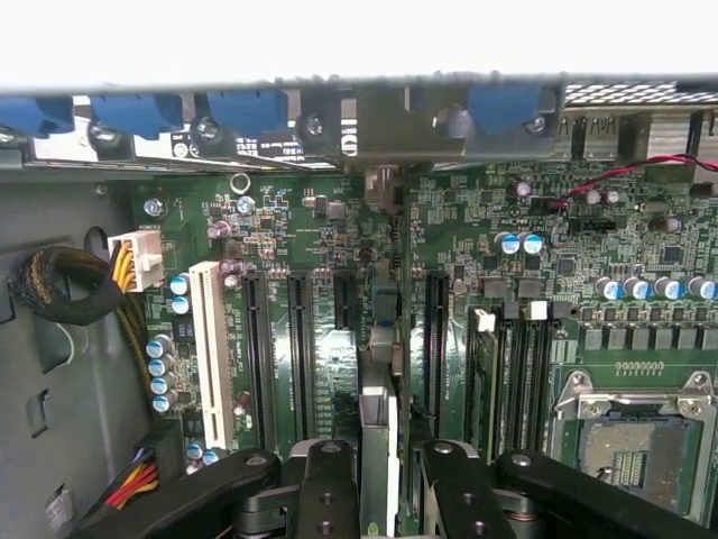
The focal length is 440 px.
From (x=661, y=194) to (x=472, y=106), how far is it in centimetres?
16.2

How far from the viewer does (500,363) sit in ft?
0.672

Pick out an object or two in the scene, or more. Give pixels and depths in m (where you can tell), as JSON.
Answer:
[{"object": "motherboard", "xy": [471, 225], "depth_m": 0.193}, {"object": "gpu", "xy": [379, 432]}]

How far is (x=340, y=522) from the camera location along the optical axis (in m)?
0.078

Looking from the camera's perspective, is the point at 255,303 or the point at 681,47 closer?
the point at 681,47

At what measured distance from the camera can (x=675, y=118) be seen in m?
0.155

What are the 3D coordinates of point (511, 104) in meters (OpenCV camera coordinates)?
(0.024, -0.027, 0.070)

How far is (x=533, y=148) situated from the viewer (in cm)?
8.3

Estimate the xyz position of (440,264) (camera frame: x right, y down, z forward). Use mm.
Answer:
(37, -5, 197)

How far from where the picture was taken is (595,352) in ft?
0.664

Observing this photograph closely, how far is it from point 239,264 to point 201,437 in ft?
0.291

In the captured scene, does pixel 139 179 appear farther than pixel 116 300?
Yes

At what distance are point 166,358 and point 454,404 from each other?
13.7 cm

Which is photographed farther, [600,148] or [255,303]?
[255,303]

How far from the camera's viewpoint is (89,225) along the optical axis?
0.178 metres

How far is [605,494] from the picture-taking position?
0.083 meters

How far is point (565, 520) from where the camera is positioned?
0.281 feet

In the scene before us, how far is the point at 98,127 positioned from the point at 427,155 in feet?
0.205
